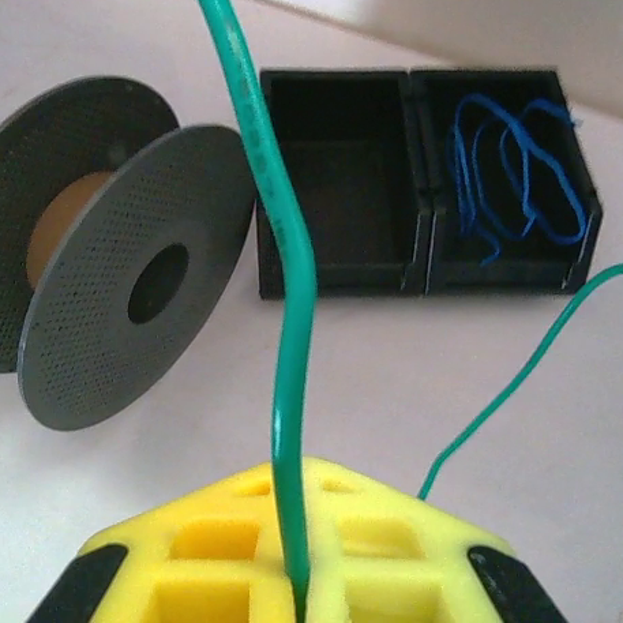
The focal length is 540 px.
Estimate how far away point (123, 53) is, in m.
0.545
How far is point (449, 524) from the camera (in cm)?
6.9
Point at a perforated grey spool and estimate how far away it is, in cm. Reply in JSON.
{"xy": [169, 221], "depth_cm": 28.7}
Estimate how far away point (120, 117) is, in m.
0.306
